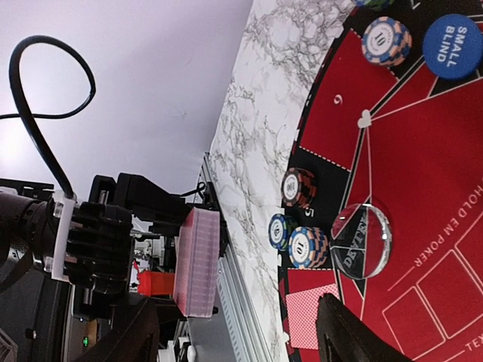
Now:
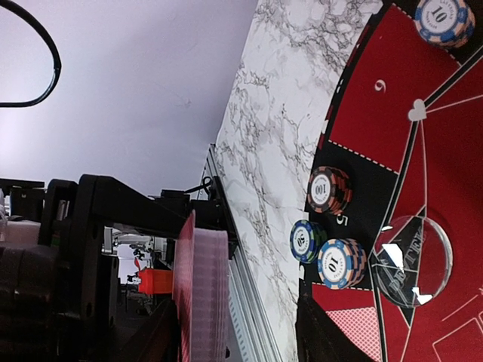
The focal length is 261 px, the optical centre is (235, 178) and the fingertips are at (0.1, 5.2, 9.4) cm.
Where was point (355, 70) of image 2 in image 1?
[320, 87]
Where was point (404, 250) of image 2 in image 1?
[354, 232]
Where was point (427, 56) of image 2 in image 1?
[373, 74]
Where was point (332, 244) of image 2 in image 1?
[299, 231]
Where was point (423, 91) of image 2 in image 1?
[369, 103]
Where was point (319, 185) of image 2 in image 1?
[290, 183]
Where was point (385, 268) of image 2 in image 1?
[340, 248]
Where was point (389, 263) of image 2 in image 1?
[343, 244]
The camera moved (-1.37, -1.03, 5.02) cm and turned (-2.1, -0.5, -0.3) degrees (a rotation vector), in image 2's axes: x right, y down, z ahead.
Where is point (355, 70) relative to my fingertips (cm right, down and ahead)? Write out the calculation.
Match in image 1: (320, 87)
Lens distortion: too large to triangulate
Estimated depth ≈ 20.4 cm
Right of the camera ≈ 10.8 cm
Down from the camera ≈ -9.8 cm
From the fingertips = (right, down, depth) − fingertips = (10.8, -9.8, 20.4) − (0.1, 5.2, 9.4) = (10.7, -15.0, 11.0) cm
Between the fingers? no
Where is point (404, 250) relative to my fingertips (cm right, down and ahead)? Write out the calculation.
Match in image 1: (354, 232)
Lens distortion: too large to triangulate
Estimated depth ≈ 14.0 cm
Right of the camera ≈ 11.0 cm
Down from the camera ≈ 4.6 cm
From the fingertips = (right, down, depth) − fingertips = (11.0, 4.6, 14.0) − (0.1, 5.2, 9.4) = (10.9, -0.6, 4.6) cm
Between the fingers? no
